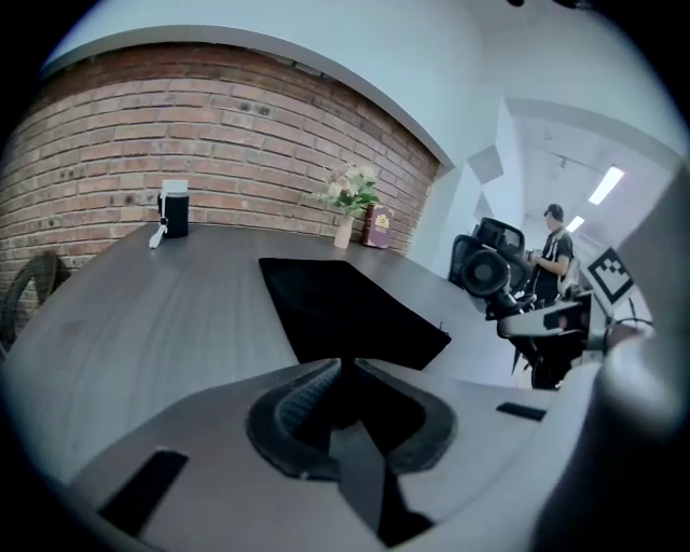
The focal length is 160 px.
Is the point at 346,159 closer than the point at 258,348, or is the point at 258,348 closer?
the point at 258,348

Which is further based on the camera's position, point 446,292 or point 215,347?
point 446,292

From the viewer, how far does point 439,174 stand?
92.3 centimetres

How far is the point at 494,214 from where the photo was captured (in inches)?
57.32

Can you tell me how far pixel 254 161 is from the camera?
469 millimetres

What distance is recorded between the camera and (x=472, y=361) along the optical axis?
8.96 inches

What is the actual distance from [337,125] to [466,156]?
0.835 meters

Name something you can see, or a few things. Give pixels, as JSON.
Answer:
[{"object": "person", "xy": [553, 254]}, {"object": "brick wall", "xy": [216, 139]}]

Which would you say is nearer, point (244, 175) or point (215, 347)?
point (215, 347)

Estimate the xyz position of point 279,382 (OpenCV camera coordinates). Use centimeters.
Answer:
(-3.5, 5.4, 7.2)

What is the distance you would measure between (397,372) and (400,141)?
104.0cm

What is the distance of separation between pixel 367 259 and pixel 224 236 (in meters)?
0.489

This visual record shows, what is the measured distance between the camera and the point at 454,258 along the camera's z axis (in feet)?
3.220

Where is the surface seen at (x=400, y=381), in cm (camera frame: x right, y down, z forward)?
(2.7, 5.3, 7.2)

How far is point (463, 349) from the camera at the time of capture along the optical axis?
0.830ft

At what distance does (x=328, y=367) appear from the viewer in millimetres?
94

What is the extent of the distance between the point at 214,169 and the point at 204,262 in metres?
0.406

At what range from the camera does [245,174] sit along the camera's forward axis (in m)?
0.474
